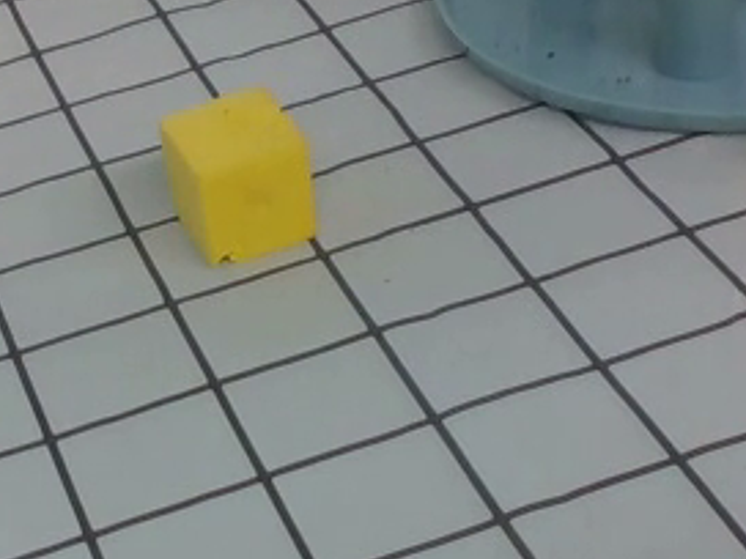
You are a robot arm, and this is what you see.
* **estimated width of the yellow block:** 1.7 inches.
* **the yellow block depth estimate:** 18.7 inches.
